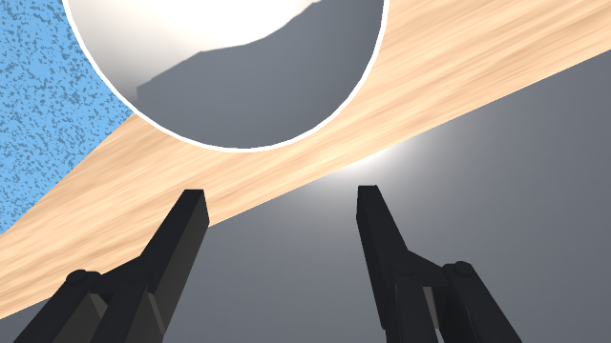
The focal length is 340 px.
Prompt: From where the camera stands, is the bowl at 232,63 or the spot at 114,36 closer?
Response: The spot at 114,36.

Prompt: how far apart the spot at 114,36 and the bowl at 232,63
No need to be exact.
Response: 8 cm.

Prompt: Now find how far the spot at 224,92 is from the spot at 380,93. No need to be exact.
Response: 13 cm.

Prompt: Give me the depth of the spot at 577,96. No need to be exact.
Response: 126 cm.

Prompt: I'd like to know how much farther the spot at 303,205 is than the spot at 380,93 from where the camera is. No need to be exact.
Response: 121 cm.

